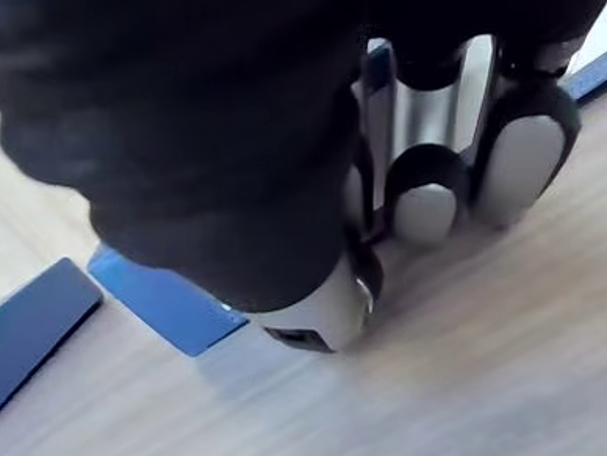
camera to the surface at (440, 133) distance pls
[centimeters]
11.8 centimeters

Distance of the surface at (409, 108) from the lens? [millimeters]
116 millimeters

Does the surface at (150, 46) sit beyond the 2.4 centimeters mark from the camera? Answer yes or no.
yes

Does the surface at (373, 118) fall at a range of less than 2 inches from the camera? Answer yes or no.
no

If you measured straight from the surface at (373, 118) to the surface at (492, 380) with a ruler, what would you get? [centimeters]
8.1 centimeters

